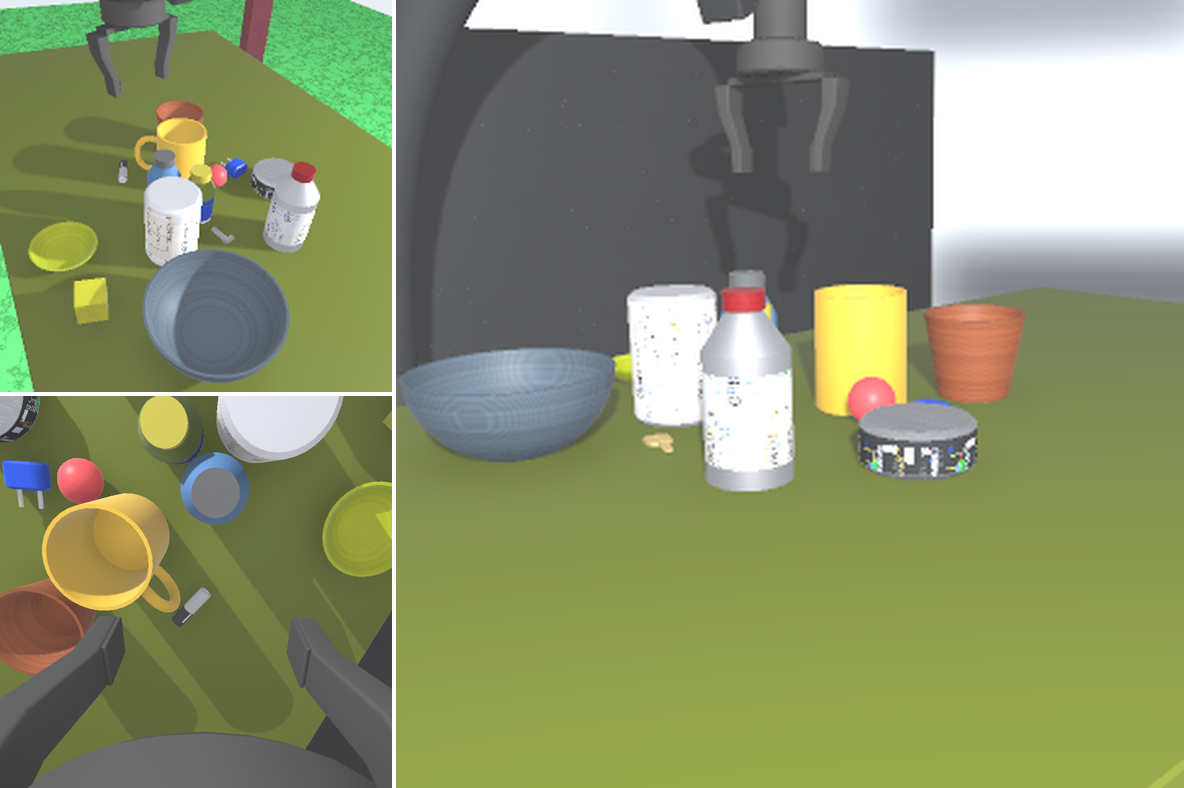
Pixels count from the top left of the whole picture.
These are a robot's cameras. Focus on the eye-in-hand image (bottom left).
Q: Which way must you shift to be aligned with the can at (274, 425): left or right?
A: Right.
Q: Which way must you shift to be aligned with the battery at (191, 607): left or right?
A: Left.
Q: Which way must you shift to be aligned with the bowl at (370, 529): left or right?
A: Right.
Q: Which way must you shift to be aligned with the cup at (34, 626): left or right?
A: Left.
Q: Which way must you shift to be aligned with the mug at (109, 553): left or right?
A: Left.
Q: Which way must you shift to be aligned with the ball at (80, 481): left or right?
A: Left.
